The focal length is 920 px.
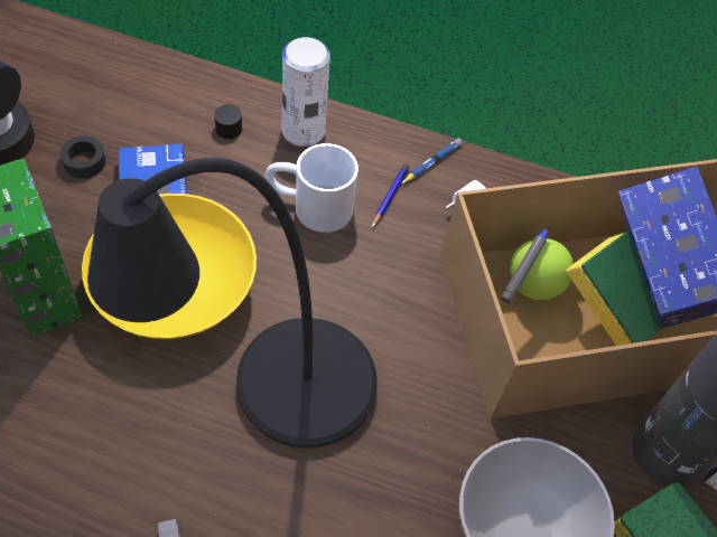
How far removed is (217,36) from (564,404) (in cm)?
155.5

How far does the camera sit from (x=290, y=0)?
7.559 feet

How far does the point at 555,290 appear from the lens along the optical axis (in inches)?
38.18

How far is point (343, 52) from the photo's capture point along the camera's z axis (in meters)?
2.218

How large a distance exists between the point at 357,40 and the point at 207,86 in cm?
114.8

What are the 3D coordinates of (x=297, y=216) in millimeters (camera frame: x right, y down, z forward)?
(-70, -60, 1057)

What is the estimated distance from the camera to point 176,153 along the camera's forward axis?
1.062m

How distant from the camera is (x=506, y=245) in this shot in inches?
41.04

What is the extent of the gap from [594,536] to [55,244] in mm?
565

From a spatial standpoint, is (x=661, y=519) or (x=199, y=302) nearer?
(x=661, y=519)

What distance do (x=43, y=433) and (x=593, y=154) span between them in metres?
1.526

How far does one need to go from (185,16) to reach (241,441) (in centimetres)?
159.1

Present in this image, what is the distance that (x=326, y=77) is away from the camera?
103.3 centimetres

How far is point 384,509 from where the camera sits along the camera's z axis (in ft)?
2.880

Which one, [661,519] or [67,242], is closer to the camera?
[661,519]

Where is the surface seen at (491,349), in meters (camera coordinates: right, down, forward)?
(0.129, 0.079, 0.902)

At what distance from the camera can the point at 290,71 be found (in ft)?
3.318

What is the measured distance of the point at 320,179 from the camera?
3.507 feet

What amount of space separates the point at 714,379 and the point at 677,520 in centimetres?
17.0

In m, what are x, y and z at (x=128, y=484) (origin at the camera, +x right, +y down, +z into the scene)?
(-0.220, 0.207, 0.871)
